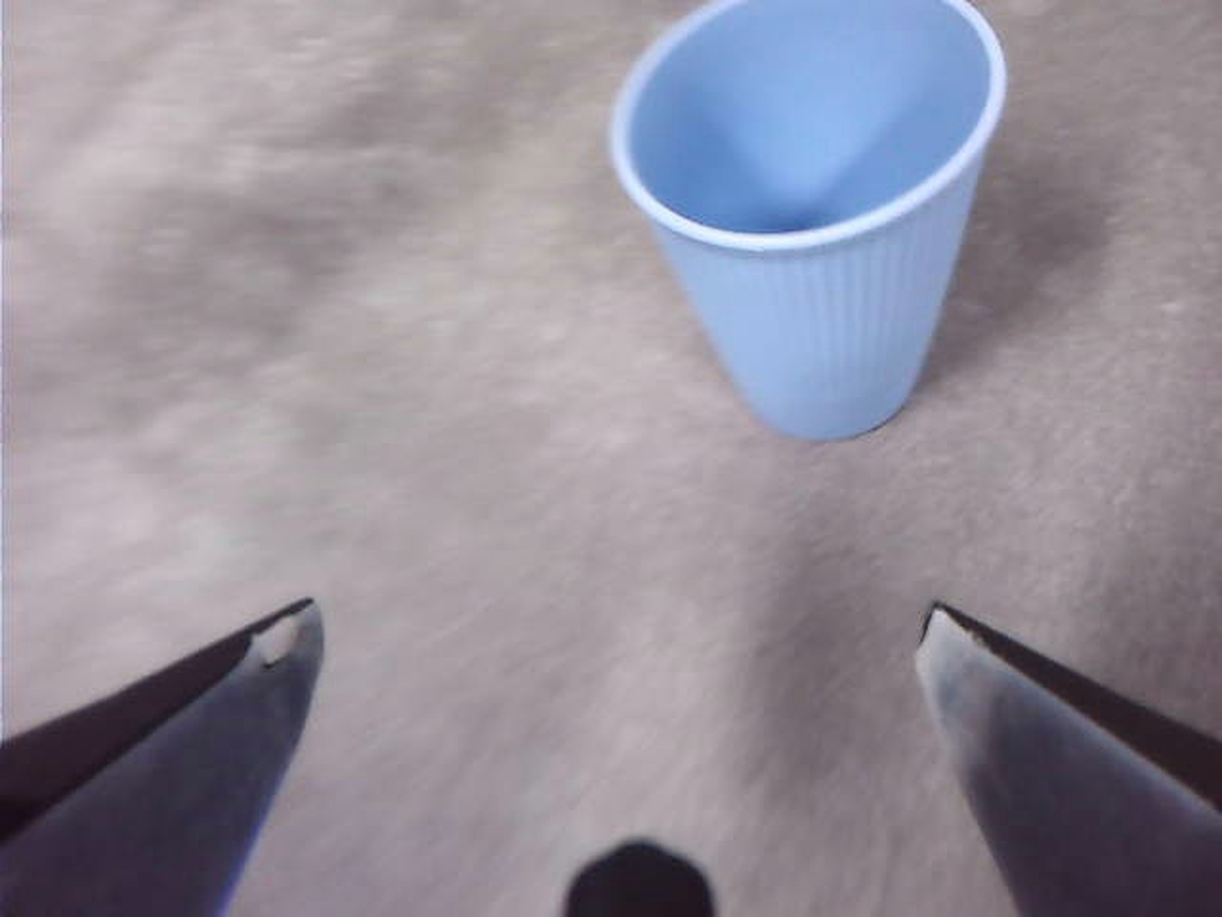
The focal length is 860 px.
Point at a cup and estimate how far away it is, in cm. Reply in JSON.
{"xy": [820, 251], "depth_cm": 17.2}
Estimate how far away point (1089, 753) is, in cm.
9.5
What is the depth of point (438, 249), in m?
0.348
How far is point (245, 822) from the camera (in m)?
0.108
